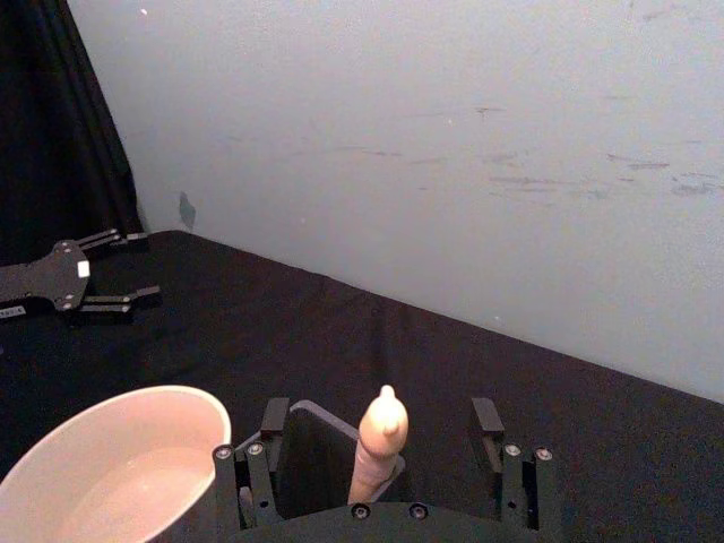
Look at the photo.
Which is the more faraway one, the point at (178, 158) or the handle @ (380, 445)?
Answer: the point at (178, 158)
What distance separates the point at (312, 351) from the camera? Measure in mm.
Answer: 461 millimetres
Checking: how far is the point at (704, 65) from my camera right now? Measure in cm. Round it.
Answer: 28 centimetres
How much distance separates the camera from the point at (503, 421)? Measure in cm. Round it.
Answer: 35 centimetres
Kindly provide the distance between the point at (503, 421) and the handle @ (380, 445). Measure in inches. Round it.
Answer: 9 inches
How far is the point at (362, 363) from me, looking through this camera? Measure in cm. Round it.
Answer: 43 centimetres
